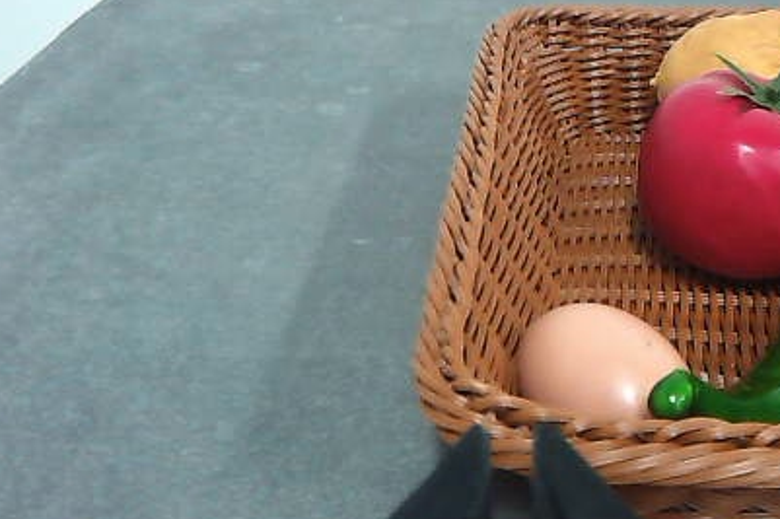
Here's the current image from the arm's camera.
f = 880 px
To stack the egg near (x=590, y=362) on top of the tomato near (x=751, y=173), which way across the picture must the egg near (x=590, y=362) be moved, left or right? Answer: right
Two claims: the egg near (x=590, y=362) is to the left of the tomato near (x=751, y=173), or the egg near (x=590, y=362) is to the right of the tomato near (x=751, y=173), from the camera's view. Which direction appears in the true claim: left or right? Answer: left
